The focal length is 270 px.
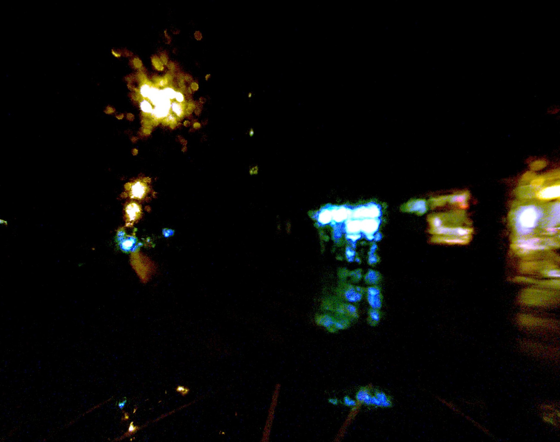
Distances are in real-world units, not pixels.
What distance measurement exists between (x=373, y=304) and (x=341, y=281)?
11.8ft

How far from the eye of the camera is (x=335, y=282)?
9.93 metres

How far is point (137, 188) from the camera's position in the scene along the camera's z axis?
123ft

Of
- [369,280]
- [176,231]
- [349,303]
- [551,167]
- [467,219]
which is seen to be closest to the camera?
[349,303]

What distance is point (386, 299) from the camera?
7.22 metres

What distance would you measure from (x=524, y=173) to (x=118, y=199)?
1326 cm

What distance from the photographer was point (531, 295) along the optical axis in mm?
6868

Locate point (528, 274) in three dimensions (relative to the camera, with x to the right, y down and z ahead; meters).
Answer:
(7.87, 1.70, 8.50)

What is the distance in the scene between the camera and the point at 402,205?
1135 centimetres

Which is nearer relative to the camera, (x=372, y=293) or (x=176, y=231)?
(x=372, y=293)

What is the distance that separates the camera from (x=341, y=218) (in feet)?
45.8

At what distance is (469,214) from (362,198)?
499 cm

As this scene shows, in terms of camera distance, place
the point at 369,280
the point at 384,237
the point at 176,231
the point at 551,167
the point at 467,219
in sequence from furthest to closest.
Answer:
the point at 176,231
the point at 384,237
the point at 369,280
the point at 467,219
the point at 551,167

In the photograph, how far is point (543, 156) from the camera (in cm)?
771

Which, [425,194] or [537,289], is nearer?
[537,289]

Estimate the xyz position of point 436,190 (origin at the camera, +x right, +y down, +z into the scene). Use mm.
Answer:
(5080, -947, 8950)

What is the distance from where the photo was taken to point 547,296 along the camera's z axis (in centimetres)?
681

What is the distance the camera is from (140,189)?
1485 inches

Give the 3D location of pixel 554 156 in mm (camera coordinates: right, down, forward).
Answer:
(7362, -1700, 7505)

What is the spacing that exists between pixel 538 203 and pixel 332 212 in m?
7.98

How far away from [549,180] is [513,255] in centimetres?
249

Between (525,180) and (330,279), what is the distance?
6.54m
